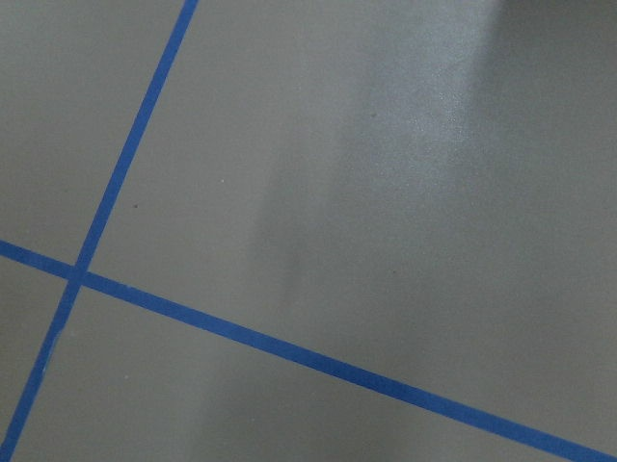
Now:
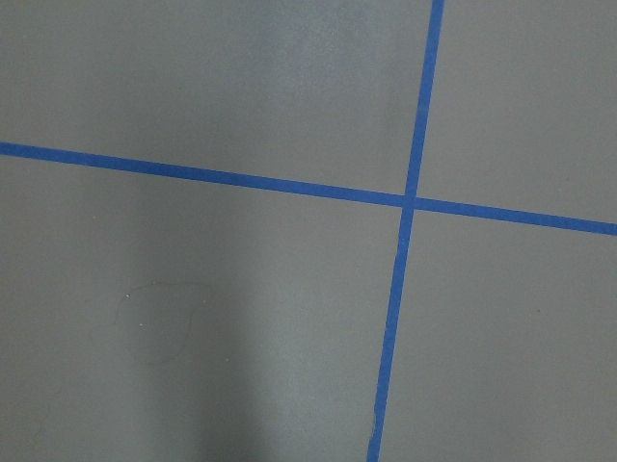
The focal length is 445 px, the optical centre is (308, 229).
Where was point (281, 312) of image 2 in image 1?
out of view
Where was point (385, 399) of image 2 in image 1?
out of view
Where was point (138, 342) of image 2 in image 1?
out of view
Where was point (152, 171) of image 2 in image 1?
[338, 372]
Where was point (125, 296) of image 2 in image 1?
out of view
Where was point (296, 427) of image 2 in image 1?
out of view
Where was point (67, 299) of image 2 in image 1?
out of view
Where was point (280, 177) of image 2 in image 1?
[510, 416]
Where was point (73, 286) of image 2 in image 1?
out of view
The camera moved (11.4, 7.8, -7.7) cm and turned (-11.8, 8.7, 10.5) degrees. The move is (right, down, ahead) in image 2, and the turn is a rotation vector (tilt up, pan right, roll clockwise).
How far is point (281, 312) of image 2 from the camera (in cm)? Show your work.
Match in image 1: out of view, so can't triangulate
Depth by eye ≈ 37.7 cm
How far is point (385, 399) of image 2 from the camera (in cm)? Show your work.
Match in image 1: out of view, so can't triangulate
Depth by eye ≈ 38.5 cm
